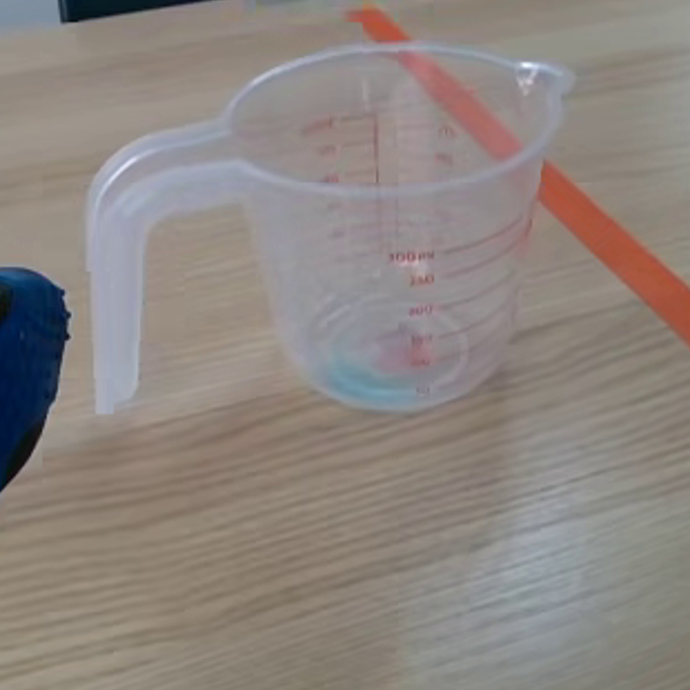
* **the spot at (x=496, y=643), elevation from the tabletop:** 0.0 in
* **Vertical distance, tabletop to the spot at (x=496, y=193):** 3.2 in
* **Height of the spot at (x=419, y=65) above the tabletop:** 3.4 in
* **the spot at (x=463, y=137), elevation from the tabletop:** 2.6 in
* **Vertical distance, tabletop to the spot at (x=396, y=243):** 2.8 in
